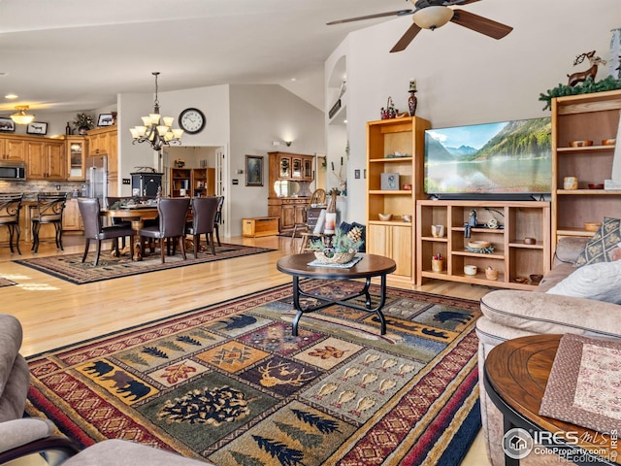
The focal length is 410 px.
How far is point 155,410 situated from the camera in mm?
1901

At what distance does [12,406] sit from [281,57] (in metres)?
6.67

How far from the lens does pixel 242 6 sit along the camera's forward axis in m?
4.61

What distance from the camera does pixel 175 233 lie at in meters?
5.82

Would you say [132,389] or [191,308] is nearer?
[132,389]

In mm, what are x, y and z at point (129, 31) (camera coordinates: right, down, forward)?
(-2278, -2535, 5152)

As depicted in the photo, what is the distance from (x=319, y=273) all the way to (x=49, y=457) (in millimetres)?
1924

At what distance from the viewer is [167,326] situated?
3072 millimetres

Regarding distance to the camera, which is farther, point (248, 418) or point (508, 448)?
point (248, 418)

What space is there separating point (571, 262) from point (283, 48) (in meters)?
5.12

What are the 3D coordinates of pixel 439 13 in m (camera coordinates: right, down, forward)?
(0.82, -1.41, 2.62)

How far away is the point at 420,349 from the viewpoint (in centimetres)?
264

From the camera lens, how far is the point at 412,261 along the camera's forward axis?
4559mm

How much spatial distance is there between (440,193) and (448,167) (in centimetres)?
30

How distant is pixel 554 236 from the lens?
3.64 m

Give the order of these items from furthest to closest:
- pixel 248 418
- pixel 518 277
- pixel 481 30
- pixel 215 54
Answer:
pixel 215 54 → pixel 518 277 → pixel 481 30 → pixel 248 418

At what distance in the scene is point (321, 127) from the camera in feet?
37.8

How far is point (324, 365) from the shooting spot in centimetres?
238

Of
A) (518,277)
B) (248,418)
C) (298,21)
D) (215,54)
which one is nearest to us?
(248,418)

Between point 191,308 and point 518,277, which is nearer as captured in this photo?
point 191,308

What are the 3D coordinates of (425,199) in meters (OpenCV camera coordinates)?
(1.33, -0.39, 4.74)

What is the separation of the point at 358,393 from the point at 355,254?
1.40m

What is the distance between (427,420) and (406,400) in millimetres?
185
